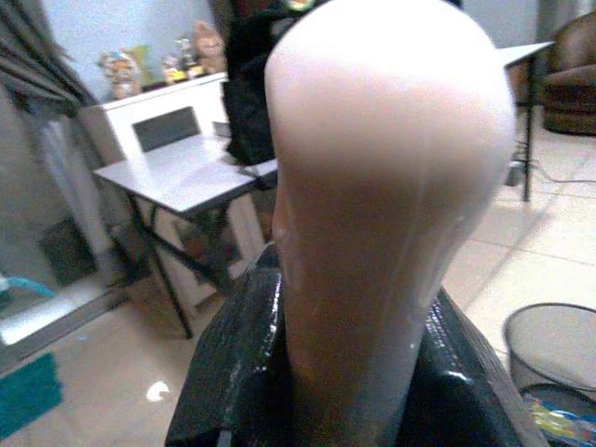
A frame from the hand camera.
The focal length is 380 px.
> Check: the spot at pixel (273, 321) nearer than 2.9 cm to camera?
Nope
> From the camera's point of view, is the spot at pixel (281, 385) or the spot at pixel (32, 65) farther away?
The spot at pixel (32, 65) is the more distant one.
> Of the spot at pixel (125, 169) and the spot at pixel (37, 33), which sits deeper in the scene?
the spot at pixel (37, 33)
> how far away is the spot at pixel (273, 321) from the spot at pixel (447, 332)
I get 2.8 cm.
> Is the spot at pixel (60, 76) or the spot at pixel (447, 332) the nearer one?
The spot at pixel (447, 332) is closer to the camera.
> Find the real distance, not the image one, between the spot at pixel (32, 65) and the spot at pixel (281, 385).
142.7 cm or so.
